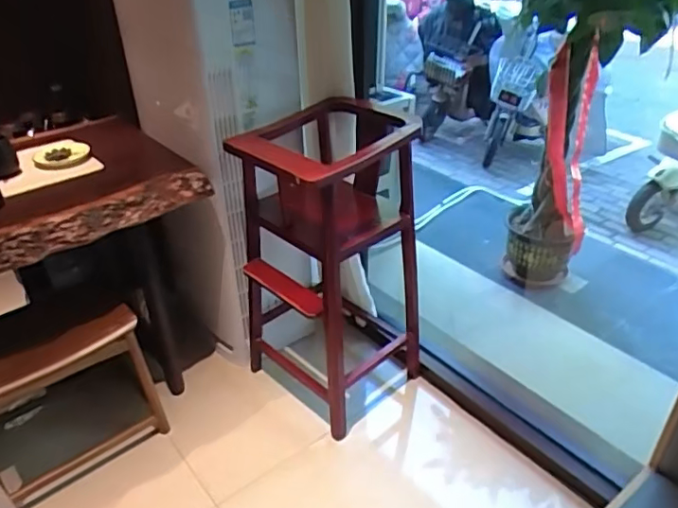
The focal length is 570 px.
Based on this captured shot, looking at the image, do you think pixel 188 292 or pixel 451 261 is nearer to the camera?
pixel 188 292

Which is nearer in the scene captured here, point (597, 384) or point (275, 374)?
point (275, 374)

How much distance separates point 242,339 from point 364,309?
454 mm

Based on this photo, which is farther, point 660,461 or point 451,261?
point 451,261

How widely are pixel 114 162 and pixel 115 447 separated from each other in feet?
2.736

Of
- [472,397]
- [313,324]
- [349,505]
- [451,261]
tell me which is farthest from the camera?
[451,261]

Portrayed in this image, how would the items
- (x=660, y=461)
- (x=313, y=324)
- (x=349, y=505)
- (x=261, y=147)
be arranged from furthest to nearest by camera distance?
(x=313, y=324)
(x=349, y=505)
(x=261, y=147)
(x=660, y=461)

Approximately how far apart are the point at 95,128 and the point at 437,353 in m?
1.406

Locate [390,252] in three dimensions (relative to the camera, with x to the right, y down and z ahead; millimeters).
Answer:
(251, -9, 2788)

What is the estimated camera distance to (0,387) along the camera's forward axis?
1.418 m

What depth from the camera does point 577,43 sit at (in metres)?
2.200

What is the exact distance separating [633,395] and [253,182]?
1.605m

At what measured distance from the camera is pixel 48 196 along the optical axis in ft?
4.788

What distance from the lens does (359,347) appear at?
204.9 centimetres

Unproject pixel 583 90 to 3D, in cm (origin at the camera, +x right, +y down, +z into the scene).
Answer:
(98.4, -65.9, 231.8)

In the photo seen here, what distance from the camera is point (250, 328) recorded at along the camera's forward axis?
1.951 metres

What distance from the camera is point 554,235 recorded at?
8.206ft

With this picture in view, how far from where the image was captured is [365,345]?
6.775ft

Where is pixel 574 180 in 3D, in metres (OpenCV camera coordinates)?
(1.008, -0.316, 2.465)

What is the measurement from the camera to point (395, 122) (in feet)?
5.047

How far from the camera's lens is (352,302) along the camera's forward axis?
2.108 metres

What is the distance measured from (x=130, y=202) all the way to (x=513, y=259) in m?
1.755

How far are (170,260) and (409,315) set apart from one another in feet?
2.704
